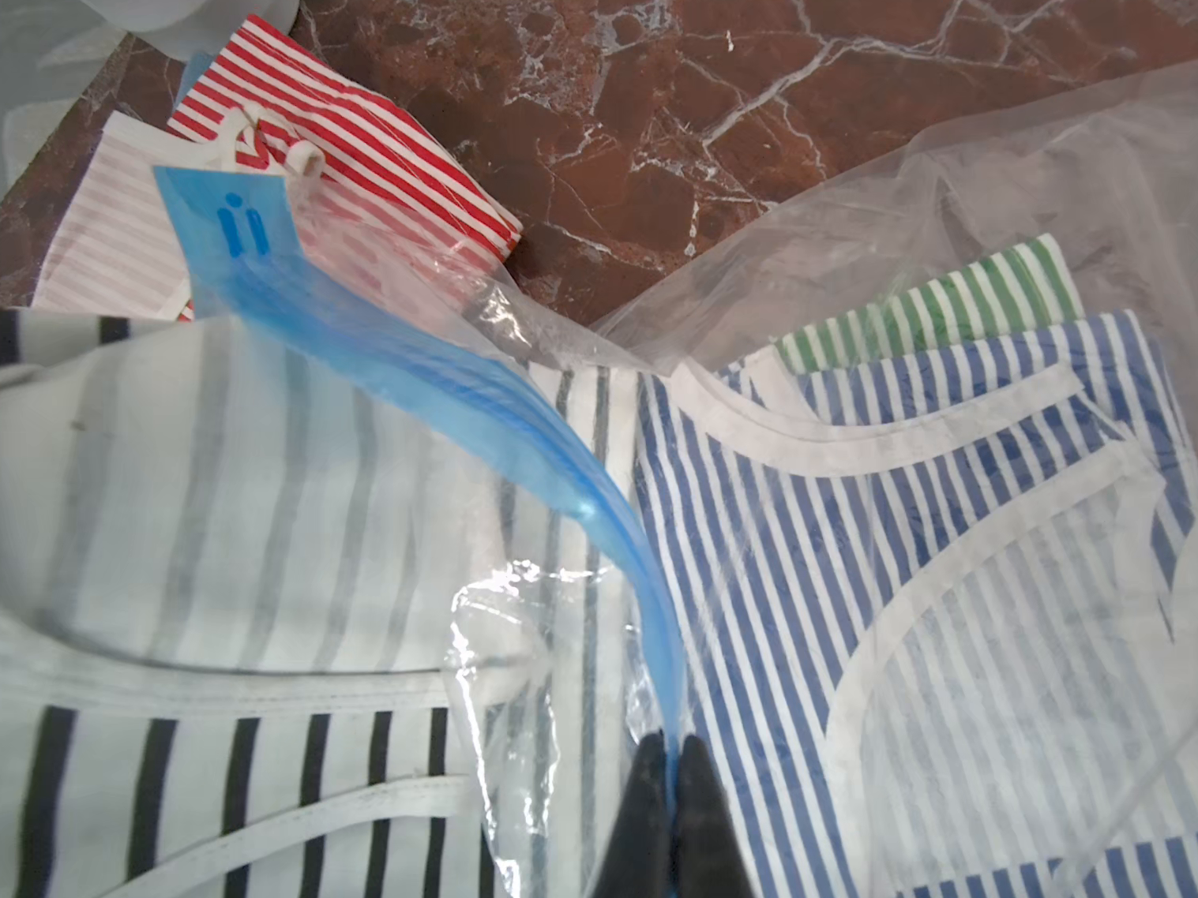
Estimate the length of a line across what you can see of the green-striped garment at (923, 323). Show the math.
Actual size: about 12.1 cm
Edges: (789, 370), (1068, 274)
Apparent size = sqrt((1068 - 789)^2 + (370 - 274)^2) = 295 px
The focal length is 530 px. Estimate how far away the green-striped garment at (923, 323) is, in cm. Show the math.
Depth = focal length * actual size / apparent size = 530 * 12.1 / 295 = 21.7 cm
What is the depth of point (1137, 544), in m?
0.199
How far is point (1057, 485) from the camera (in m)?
0.207
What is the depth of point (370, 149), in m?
0.264
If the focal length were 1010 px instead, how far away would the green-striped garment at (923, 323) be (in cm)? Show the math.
Depth = focal length * actual size / apparent size = 1010 * 12.1 / 295 = 41.4 cm
